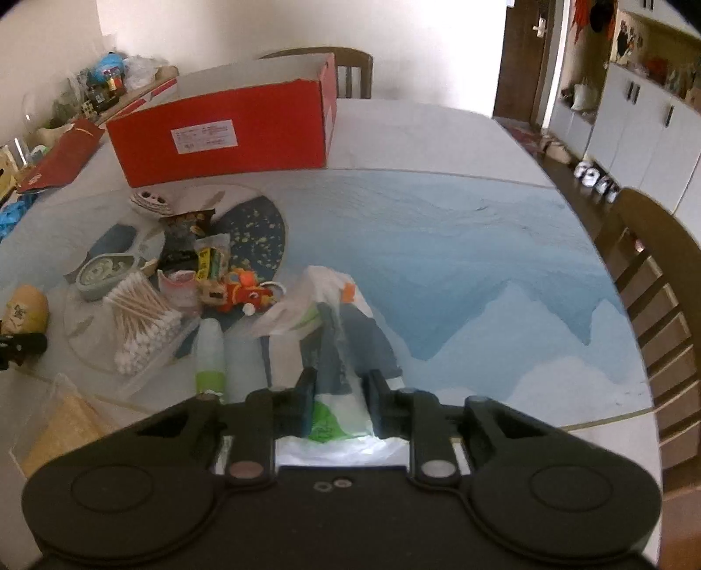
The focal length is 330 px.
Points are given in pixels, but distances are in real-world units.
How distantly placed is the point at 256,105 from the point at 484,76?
1146 millimetres

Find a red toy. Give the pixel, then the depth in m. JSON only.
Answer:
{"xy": [246, 292], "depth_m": 0.222}

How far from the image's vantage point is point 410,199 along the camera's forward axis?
1.015 feet

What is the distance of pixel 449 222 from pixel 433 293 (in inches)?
3.55

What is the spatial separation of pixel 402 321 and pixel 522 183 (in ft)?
0.875

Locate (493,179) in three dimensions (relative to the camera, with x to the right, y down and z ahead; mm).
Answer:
(178, -142, 343)

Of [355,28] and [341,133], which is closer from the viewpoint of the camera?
[341,133]

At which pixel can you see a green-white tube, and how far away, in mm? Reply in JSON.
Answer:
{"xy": [211, 354], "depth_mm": 187}

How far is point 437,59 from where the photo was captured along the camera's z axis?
942mm

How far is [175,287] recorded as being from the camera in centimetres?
20.9

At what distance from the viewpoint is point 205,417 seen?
0.244 ft

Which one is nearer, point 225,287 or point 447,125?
point 225,287

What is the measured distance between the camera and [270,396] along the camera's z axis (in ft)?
0.298

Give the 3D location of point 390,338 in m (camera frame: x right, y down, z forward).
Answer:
(0.030, 0.026, 0.210)

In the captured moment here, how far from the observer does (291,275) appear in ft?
0.814

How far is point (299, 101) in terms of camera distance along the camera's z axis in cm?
28.6

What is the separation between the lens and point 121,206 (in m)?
0.341

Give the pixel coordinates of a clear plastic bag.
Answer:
[338, 333]

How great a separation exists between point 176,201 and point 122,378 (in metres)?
0.221
